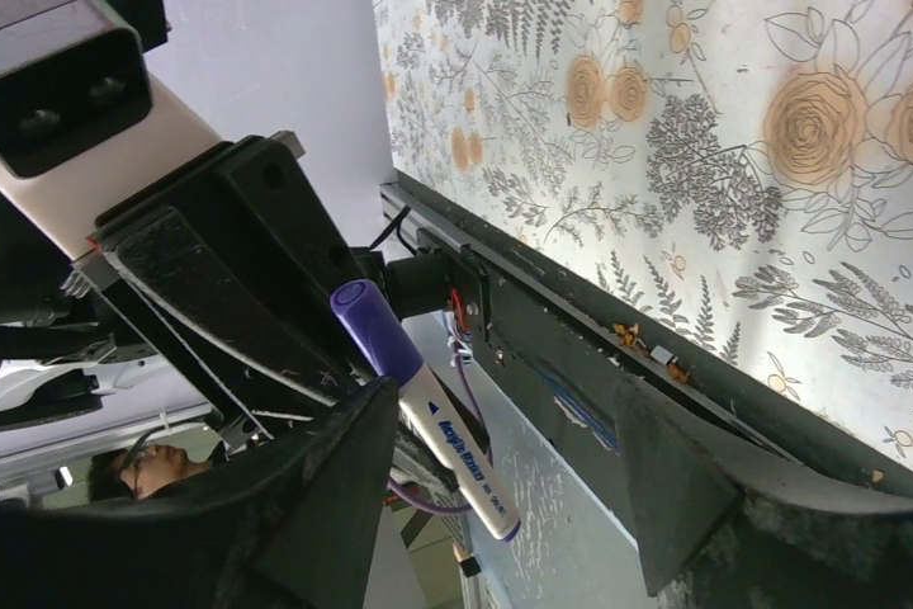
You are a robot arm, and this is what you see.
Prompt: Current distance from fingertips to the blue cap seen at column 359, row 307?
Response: 43 millimeters

